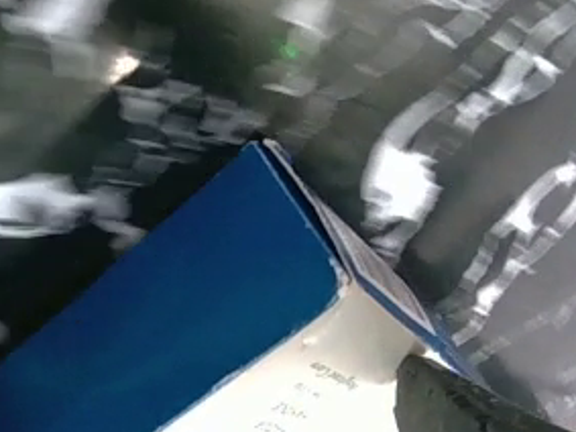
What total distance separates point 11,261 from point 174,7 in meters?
0.053

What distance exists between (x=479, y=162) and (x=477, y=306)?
0.066 meters

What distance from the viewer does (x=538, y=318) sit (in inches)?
10.01

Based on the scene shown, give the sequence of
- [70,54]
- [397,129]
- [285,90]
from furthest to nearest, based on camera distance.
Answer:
[397,129]
[285,90]
[70,54]

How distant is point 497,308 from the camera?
0.768 feet

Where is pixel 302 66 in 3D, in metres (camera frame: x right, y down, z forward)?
(0.002, -0.024, 0.130)

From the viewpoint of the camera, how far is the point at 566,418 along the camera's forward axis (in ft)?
1.161

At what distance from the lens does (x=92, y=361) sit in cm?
13.5

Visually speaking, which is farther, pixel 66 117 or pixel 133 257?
pixel 133 257

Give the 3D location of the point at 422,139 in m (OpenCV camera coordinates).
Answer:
(0.025, -0.014, 0.159)

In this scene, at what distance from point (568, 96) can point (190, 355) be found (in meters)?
0.095

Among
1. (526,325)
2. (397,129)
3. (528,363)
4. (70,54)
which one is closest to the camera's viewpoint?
(70,54)

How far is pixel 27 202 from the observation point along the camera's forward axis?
123 mm

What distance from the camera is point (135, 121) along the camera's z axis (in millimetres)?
121

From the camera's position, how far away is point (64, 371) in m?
0.137

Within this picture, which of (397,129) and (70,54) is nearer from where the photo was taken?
(70,54)

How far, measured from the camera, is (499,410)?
0.113 meters

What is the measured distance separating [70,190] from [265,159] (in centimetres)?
3.3

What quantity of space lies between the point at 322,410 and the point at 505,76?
7.0 centimetres

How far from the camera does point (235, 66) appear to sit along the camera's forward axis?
4.84 inches

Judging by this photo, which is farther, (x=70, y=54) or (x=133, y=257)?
(x=133, y=257)

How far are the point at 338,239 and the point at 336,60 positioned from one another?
29 mm

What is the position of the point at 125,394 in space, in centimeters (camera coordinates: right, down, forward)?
(-2.7, 3.0, 13.0)
